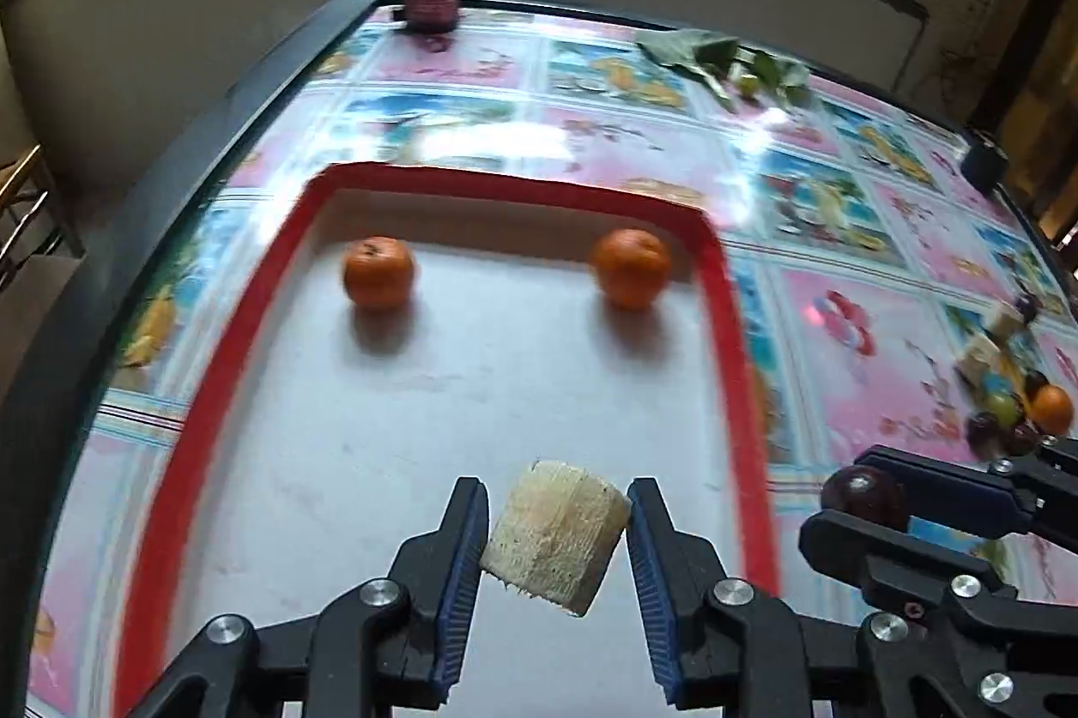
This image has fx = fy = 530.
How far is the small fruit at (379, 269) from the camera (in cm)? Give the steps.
True size ≈ 3.1 cm
Edge pixels: (379, 237), (379, 310)
Apparent size = 310 − 237 = 73 px
Depth = focal length × true size / apparent size = 530 × 3.1 / 73 = 22.5 cm
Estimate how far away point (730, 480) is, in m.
0.20
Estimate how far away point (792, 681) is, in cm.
5.7
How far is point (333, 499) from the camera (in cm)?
17.6
